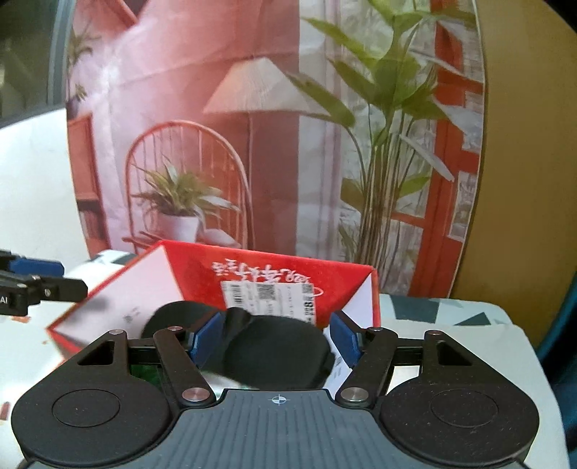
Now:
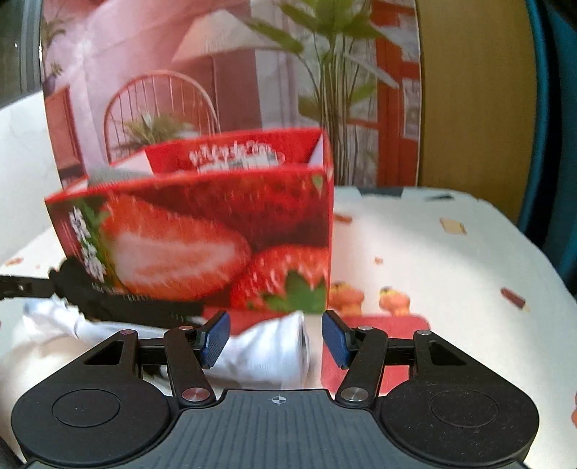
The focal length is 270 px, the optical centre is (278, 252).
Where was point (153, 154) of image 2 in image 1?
[171, 251]
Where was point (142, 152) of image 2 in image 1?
[160, 245]
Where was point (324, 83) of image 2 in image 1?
[374, 168]
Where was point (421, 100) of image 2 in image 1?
[474, 197]
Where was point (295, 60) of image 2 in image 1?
[344, 134]
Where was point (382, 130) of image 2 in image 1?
[427, 228]
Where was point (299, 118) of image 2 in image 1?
[340, 204]
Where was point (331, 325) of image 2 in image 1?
on the gripper
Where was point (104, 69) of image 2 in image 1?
[129, 104]
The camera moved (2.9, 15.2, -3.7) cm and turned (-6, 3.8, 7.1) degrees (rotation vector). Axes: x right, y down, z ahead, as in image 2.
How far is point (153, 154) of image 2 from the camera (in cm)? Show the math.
Match in image 1: (171, 251)
Lens distortion: too large to triangulate
Depth by eye ≈ 42.0 cm
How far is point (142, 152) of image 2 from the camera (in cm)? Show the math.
Match in image 1: (160, 245)
Lens distortion: too large to triangulate
Depth by eye ≈ 41.3 cm
